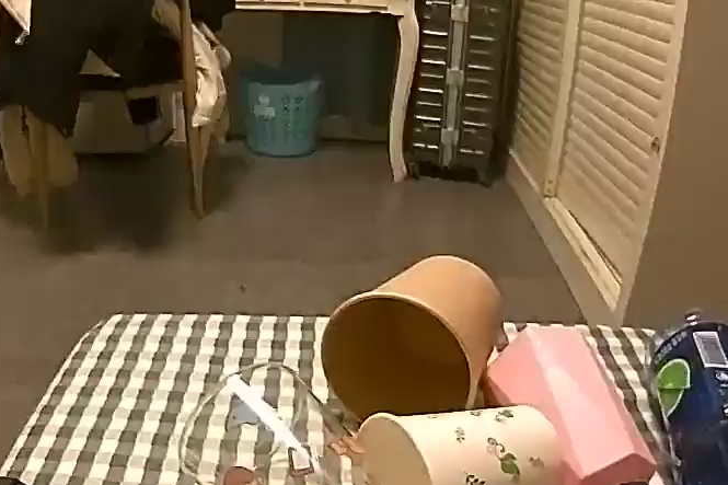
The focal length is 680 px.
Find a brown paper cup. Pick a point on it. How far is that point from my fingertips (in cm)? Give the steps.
Where the fingertips would meet: at (317, 471), depth ≈ 13.1 cm
Brown paper cup: at (406, 347), depth ≈ 39.0 cm
Forward = object depth − fingertip depth = 39.0 − 13.1 = 25.9 cm
Right of the fingertips ≈ 5.2 cm
Down from the fingertips ≈ -0.5 cm
Straight-line distance = √(forward² + right² + down²) = √(25.9² + 5.2² + (-0.5)²) = 26.4 cm
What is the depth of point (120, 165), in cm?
235.0
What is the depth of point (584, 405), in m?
0.309
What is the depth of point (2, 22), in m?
1.496
